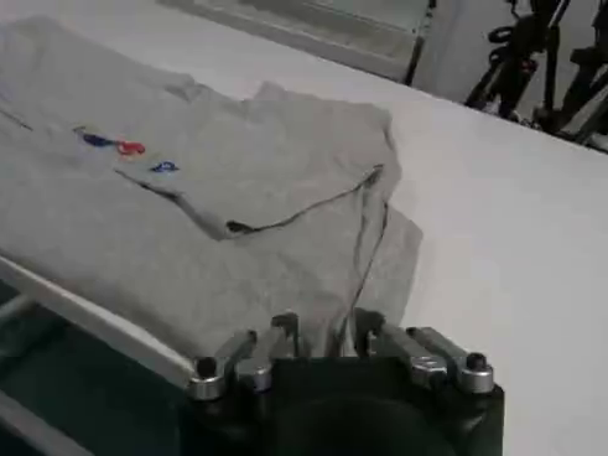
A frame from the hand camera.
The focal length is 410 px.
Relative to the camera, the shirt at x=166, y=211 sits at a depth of 12.9in.
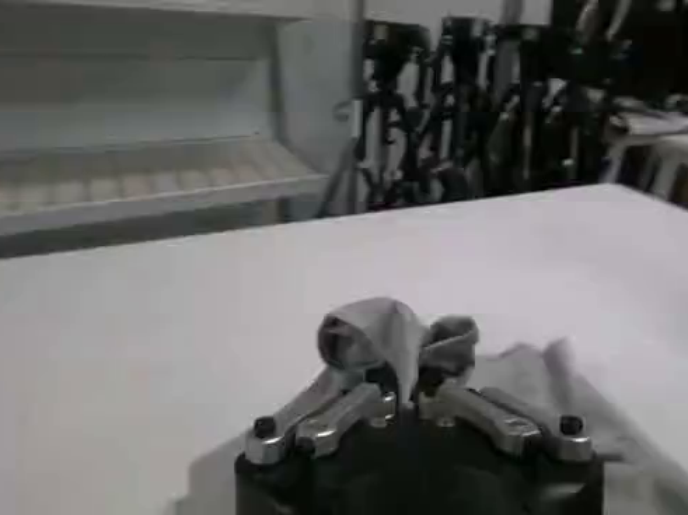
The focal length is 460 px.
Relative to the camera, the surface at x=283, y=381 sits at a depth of 15.8in.
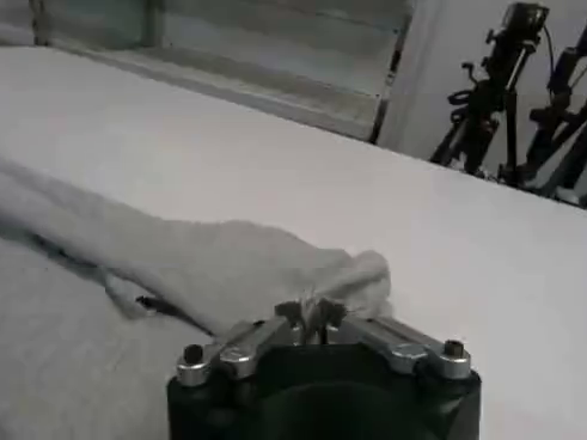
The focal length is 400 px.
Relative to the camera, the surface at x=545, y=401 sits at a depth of 9.3in.
